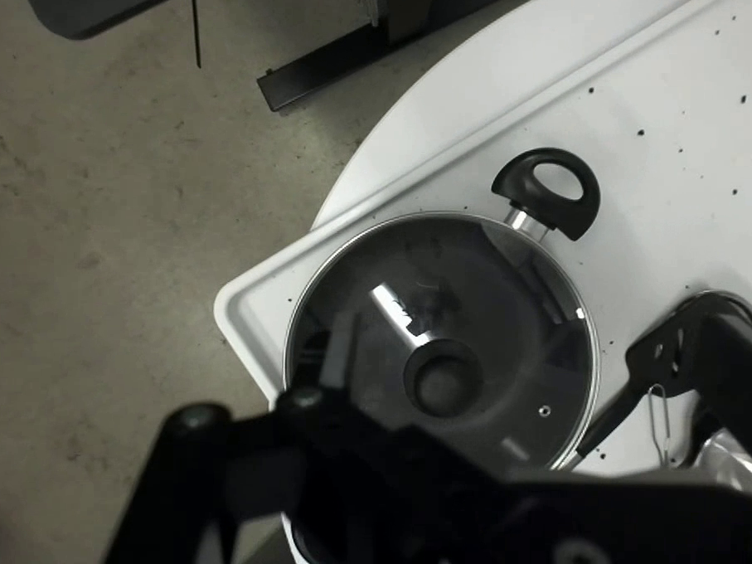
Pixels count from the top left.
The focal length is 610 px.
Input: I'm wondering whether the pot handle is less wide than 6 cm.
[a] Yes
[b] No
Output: b
